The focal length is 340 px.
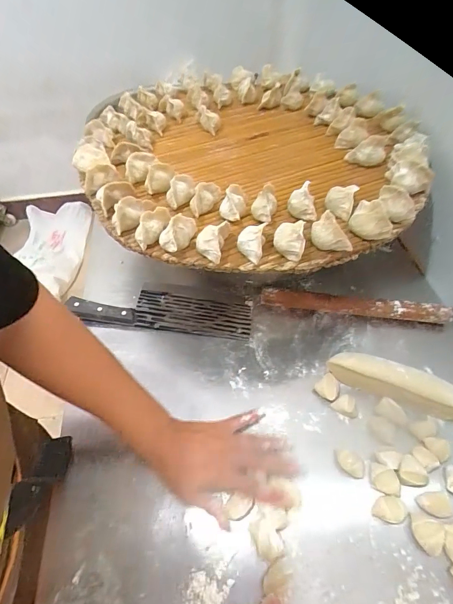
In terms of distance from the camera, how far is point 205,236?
411mm

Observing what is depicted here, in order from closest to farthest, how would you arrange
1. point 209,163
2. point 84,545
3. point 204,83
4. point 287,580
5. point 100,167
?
point 287,580 → point 84,545 → point 100,167 → point 209,163 → point 204,83

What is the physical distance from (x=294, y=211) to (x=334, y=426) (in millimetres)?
289

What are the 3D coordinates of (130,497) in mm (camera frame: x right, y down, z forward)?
(-115, 234, 410)

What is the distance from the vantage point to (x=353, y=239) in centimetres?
43.4

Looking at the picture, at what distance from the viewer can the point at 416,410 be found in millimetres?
451

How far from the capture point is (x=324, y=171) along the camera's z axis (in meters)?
0.522

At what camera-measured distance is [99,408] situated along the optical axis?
359 millimetres

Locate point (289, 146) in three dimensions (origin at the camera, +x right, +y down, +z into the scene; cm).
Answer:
(10.3, -25.3, 55.6)

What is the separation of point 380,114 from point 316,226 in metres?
0.300

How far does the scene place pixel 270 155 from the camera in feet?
1.784

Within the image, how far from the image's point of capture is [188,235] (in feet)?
1.373

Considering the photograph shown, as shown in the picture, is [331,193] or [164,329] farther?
[164,329]

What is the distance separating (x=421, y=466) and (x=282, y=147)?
488 millimetres

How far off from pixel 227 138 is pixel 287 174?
0.141m

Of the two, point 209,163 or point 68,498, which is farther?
point 209,163

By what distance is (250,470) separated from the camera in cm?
39.5

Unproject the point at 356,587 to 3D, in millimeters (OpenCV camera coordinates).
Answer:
(134, 295, 354)

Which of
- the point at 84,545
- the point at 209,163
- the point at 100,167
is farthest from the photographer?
the point at 209,163

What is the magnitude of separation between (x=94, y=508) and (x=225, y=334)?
285mm

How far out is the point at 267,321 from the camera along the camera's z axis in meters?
0.559

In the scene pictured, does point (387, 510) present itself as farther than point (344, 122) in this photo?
No

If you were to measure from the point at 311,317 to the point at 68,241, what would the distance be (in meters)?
1.668
